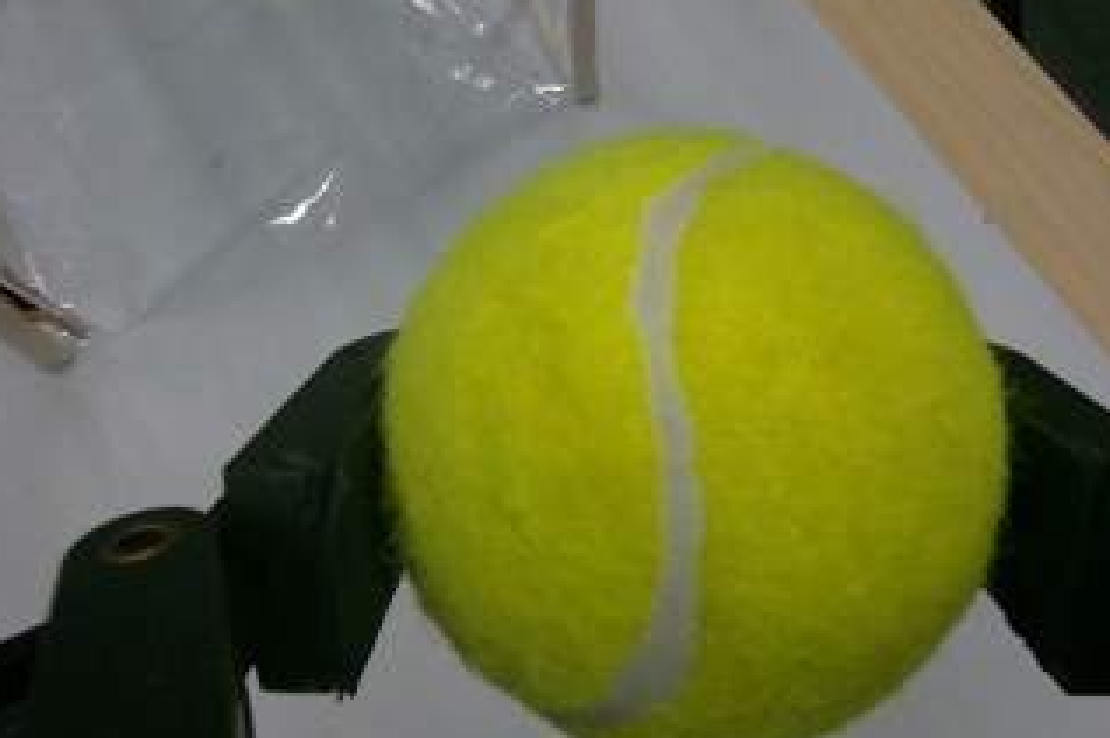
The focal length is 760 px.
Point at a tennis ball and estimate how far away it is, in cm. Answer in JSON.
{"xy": [695, 424], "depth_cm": 6.0}
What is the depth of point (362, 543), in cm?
7.4
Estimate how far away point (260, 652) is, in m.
0.071
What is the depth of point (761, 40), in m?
0.341
